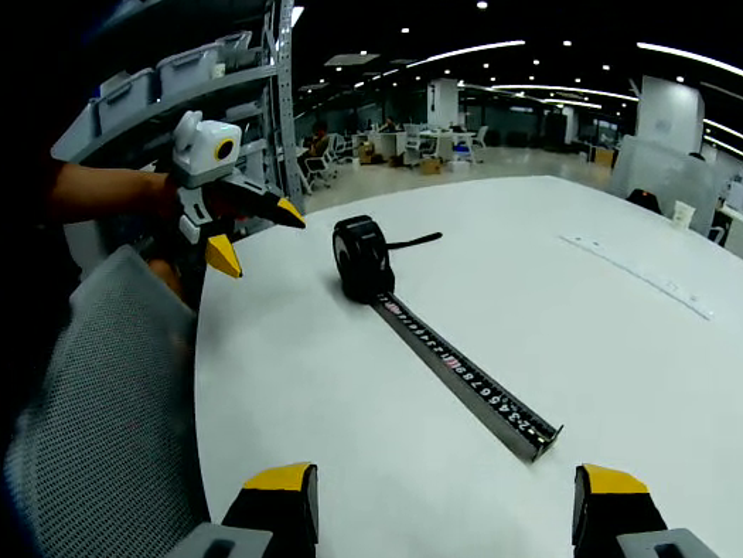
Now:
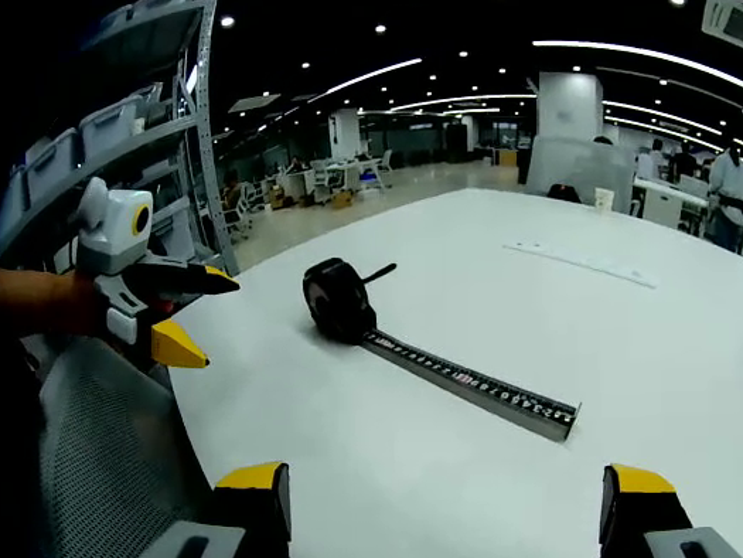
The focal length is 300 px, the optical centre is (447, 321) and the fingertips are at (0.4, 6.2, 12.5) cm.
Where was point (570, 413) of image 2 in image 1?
[547, 434]
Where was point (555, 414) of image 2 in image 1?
[530, 429]
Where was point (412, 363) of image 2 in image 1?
[410, 333]
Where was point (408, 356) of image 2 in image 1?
[409, 325]
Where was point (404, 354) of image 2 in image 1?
[406, 323]
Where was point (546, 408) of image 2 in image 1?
[524, 420]
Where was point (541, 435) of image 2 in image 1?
[510, 449]
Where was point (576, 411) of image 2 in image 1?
[556, 433]
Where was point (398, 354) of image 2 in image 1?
[401, 322]
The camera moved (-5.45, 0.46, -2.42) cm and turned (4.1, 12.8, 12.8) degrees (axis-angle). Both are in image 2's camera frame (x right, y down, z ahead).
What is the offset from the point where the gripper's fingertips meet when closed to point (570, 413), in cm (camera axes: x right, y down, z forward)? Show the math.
Match in image 1: (547, 434)
Lens distortion: noticeable, but triangulation still works here
With the camera's turn undone = (547, 434) rotated by (-4.1, -12.8, -12.8) degrees = (503, 435)
Disparity in x = 503 - 570 = -67 px
Pixels from centre = 503 - 447 = 56 px
Depth = (focal length × move right - pixels from centre × move ahead) / disparity = (300 × (-5.45) - 56 × (-2.42)) / (-67) = (-1635 - (-135.52)) / (-67) = -1499.48 / (-67) = 22.4 cm
Right of the camera ≈ 10.1 cm
Down from the camera ≈ 7.6 cm
From the fingertips = (right, down, depth) - fingertips = (10.1, 7.6, 22.4) - (0.4, 6.2, 12.5) = (9.7, 1.4, 9.9) cm
Between the fingers? no
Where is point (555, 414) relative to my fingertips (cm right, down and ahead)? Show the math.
Match in image 1: (530, 429)
Lens distortion: small
With the camera's turn undone = (530, 429) rotated by (-4.1, -12.8, -12.8) degrees = (486, 435)
Disparity in x = 486 - 555 = -69 px
Pixels from centre = 486 - 447 = 39 px
Depth = (focal length × move right - pixels from centre × move ahead) / disparity = (300 × (-5.45) - 39 × (-2.42)) / (-69) = (-1635 - (-94.38)) / (-69) = -1540.62 / (-69) = 22.3 cm
Right of the camera ≈ 8.7 cm
Down from the camera ≈ 7.4 cm
From the fingertips = (right, down, depth) - fingertips = (8.7, 7.4, 22.3) - (0.4, 6.2, 12.5) = (8.3, 1.2, 9.8) cm
Between the fingers? no
